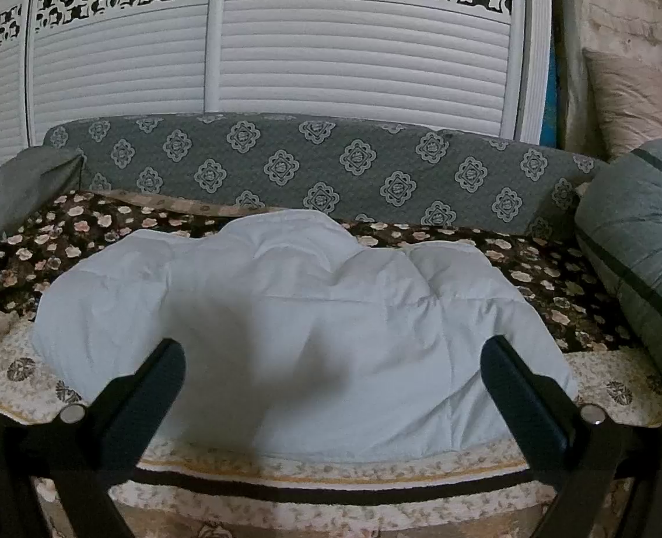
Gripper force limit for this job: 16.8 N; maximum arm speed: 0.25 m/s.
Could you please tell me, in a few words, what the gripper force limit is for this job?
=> 16.8 N
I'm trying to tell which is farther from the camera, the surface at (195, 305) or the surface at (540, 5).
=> The more distant is the surface at (540, 5).
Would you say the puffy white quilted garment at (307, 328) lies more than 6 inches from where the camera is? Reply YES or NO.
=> YES
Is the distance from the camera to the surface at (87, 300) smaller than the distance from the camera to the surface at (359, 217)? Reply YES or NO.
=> YES
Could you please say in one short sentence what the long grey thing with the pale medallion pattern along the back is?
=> It looks like a long padded cushion or a rolled piece of bedding.
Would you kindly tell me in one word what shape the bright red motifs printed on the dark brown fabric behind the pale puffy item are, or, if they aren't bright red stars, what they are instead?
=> Flowers
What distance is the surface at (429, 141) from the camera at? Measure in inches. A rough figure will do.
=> Estimated at 24 inches.
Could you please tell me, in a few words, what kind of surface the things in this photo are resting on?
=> A bed-like surface with patterned covers
